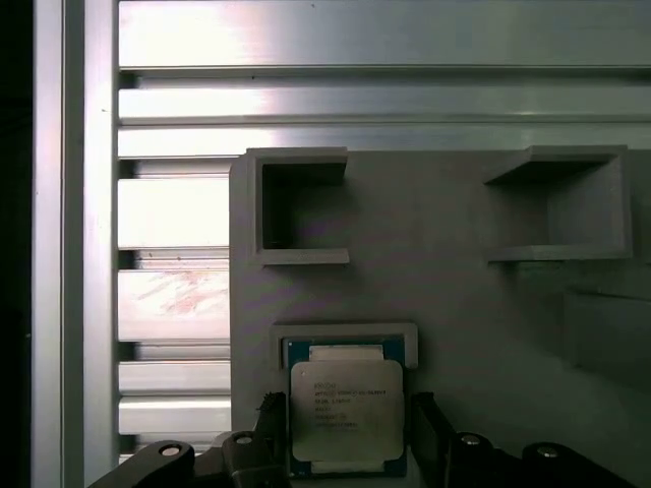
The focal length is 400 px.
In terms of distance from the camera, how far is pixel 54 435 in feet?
0.560

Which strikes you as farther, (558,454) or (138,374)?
(138,374)

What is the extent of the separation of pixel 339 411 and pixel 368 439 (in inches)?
0.63

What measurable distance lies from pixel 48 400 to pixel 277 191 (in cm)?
13.3

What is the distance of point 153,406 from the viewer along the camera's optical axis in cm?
17.3

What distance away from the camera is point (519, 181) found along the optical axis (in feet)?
0.534

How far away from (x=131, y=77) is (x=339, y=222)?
0.375 ft

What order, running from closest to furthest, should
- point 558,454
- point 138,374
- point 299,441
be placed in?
point 558,454 → point 299,441 → point 138,374

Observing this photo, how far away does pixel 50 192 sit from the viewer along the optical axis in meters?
0.173

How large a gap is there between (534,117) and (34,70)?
0.733 ft

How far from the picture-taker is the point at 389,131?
0.178 metres

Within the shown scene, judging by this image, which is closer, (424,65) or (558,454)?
(558,454)

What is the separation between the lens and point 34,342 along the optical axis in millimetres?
172

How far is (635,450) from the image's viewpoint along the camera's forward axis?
0.554 ft

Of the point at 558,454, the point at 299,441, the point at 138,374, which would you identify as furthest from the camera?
the point at 138,374

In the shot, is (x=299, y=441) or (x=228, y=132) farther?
(x=228, y=132)

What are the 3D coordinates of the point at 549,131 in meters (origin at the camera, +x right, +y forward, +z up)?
(0.101, 0.179, 0.053)

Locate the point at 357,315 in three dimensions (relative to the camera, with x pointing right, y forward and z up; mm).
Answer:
(14, 169, -28)

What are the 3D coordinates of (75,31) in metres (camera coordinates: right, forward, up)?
(-0.111, 0.177, 0.097)

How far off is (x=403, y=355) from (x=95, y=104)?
170 mm

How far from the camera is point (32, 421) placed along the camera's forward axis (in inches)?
6.77

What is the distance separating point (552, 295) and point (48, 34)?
0.810ft

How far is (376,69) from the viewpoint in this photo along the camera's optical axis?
7.03 inches
